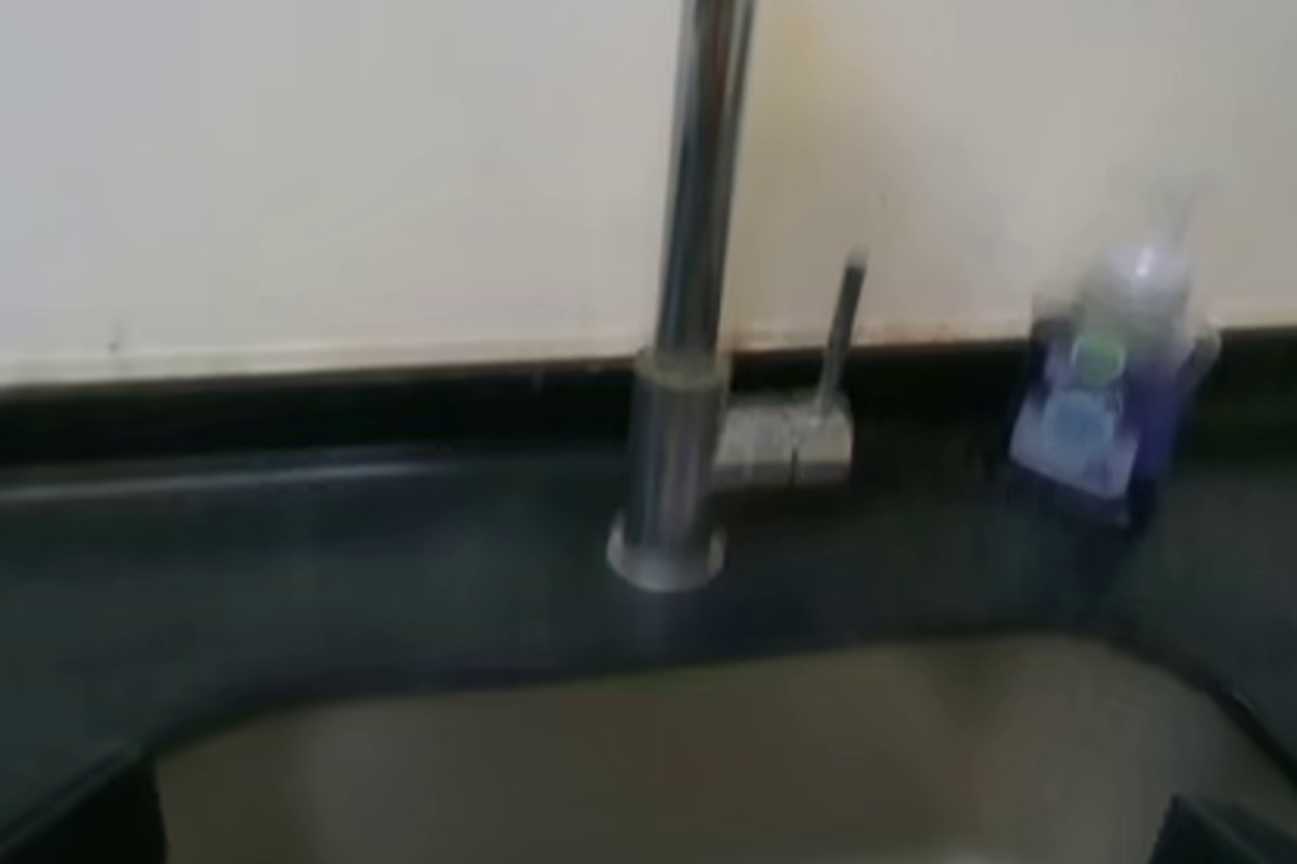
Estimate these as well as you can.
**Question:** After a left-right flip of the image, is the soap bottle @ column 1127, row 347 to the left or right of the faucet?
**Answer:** Left.

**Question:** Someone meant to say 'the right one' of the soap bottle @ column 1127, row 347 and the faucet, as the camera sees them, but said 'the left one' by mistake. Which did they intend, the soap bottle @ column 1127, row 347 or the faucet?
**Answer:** The soap bottle.

